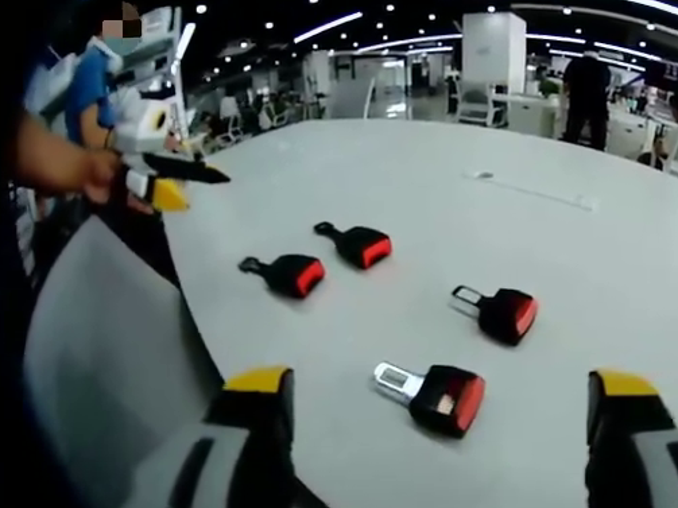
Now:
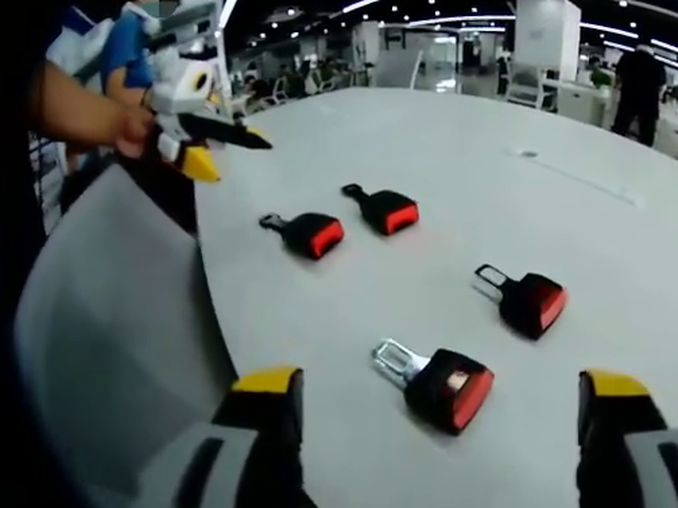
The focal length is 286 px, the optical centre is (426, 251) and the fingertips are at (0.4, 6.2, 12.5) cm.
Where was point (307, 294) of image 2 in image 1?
[297, 330]
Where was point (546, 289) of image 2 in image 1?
[518, 300]
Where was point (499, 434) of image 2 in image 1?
[496, 435]
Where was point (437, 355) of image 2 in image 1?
[431, 370]
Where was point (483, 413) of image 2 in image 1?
[480, 416]
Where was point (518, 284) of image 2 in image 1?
[492, 300]
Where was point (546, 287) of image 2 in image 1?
[518, 299]
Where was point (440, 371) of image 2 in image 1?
[437, 384]
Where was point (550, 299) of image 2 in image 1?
[523, 309]
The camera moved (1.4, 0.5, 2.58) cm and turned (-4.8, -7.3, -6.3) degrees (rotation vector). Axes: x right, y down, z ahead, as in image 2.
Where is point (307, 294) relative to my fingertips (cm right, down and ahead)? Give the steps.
In image 1: (297, 330)
Lens distortion: too large to triangulate
Estimated depth: about 26.9 cm
Right of the camera: about -12.0 cm
Down from the camera: about 4.4 cm
Offset = (right, down, depth) - fingertips = (-12.0, 4.4, 26.9) - (0.4, 6.2, 12.5) = (-12.4, -1.8, 14.4) cm
Would closing now pinch that exact spot? no
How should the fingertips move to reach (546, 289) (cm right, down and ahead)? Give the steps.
In image 1: (518, 300)
Lens distortion: small
Corrected for the turn = (518, 300) rotated by (4.8, 7.3, 6.3) degrees = (554, 290)
Parallax in x = 554 - 546 = 8 px, too small to triangulate
Estimated depth: about 23.1 cm
Right of the camera: about 10.4 cm
Down from the camera: about 3.3 cm
Offset = (right, down, depth) - fingertips = (10.4, 3.3, 23.1) - (0.4, 6.2, 12.5) = (10.0, -2.9, 10.6) cm
Would closing now pinch that exact spot? no
